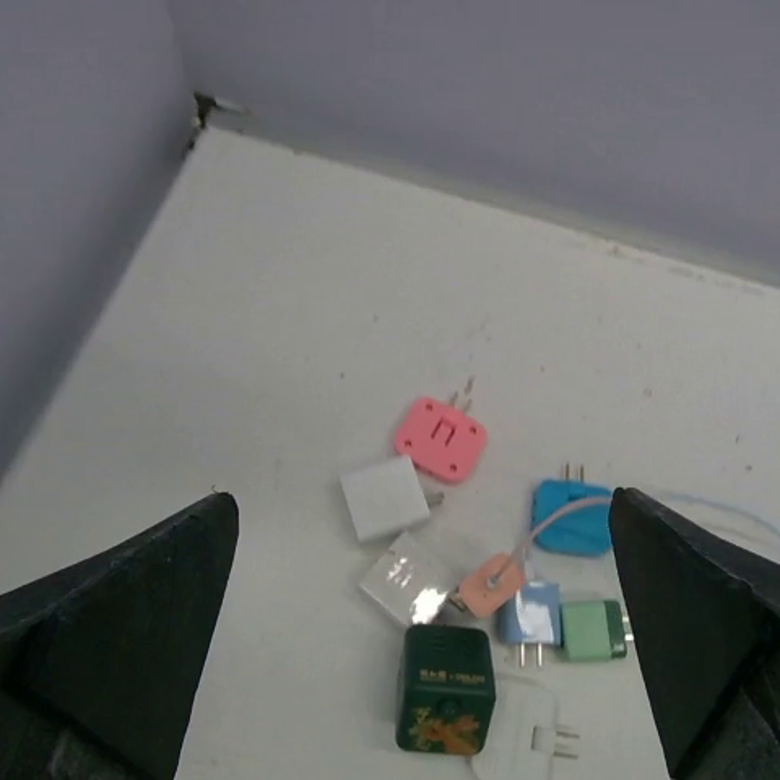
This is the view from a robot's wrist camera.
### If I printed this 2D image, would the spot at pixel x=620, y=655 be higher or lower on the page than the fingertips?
lower

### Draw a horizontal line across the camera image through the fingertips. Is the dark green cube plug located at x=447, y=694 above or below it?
below

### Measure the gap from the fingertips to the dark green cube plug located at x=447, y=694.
26.9 centimeters

